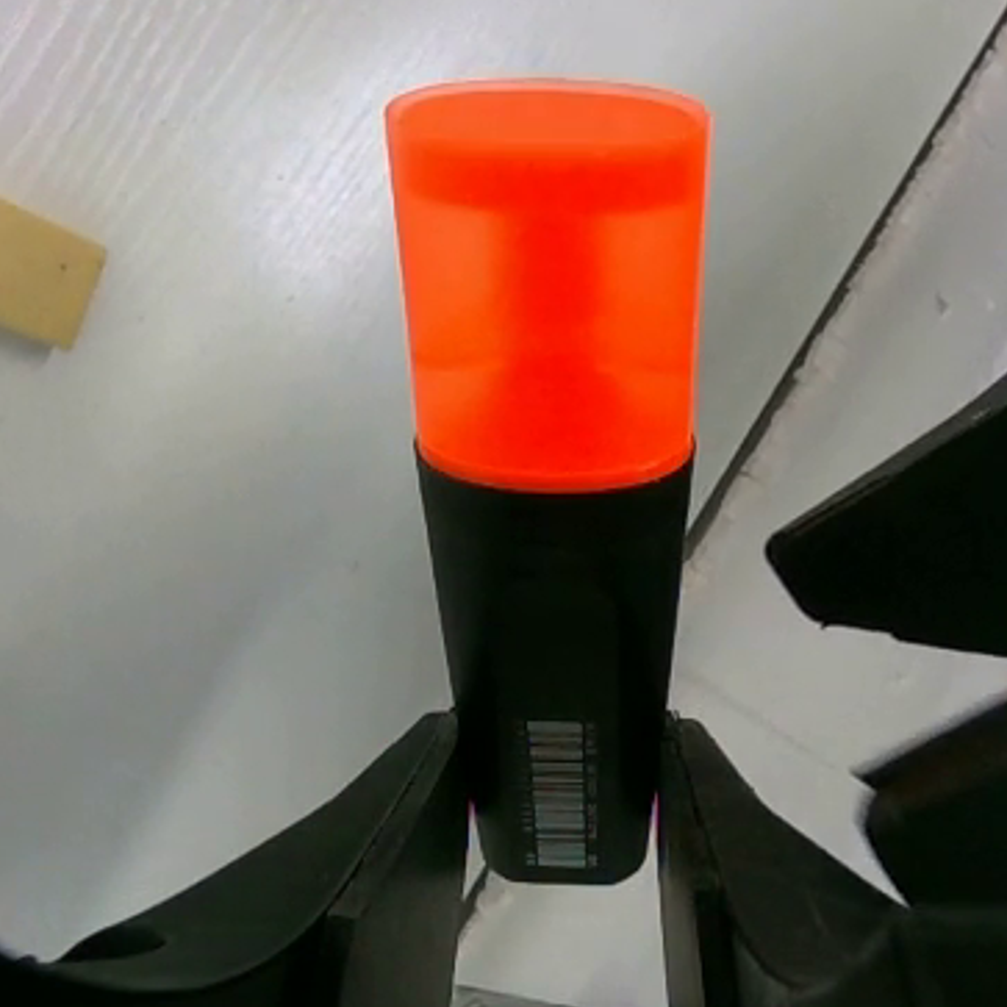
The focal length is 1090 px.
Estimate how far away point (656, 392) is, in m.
0.099
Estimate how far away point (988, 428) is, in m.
0.125
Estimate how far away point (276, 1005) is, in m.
0.064
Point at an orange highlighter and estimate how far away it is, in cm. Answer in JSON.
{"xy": [547, 195], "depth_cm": 8.5}
